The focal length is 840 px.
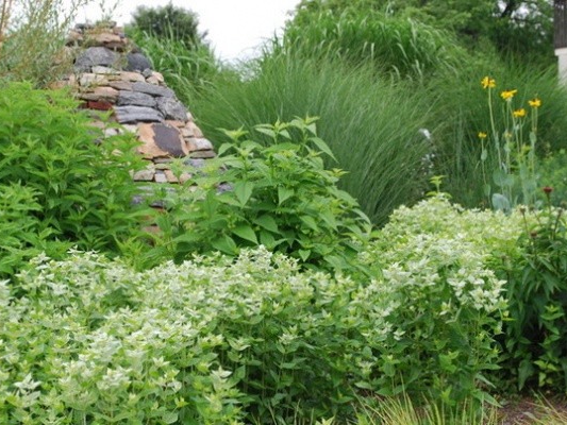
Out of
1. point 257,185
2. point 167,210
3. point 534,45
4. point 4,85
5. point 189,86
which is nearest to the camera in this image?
point 257,185

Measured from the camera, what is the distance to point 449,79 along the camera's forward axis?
9771 millimetres

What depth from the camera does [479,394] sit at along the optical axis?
320cm

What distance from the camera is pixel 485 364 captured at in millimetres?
3183

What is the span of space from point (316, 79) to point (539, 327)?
4280mm

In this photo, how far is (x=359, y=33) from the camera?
36.6 ft

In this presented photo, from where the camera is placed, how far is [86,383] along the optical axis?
7.18 ft

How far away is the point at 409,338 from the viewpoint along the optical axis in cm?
327

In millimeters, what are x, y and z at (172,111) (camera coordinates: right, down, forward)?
(-904, -830, 6873)

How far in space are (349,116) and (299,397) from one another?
15.1 ft

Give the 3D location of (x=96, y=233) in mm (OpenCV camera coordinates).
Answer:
(-1087, 120, 4883)

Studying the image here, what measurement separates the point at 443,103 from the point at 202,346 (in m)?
7.32

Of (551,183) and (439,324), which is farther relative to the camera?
(551,183)

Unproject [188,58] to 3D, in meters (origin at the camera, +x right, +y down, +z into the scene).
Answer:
(-1.24, -2.02, 11.04)

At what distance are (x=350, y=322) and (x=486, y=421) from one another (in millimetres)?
965

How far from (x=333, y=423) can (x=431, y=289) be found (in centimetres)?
64

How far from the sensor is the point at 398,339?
3146 mm

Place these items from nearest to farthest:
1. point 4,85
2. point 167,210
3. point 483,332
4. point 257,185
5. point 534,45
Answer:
point 483,332 → point 257,185 → point 167,210 → point 4,85 → point 534,45

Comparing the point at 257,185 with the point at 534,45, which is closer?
the point at 257,185

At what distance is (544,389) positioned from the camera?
169 inches

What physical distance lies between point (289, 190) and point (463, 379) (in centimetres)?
133

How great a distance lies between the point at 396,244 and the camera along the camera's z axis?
4.27 m

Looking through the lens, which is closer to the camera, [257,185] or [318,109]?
[257,185]
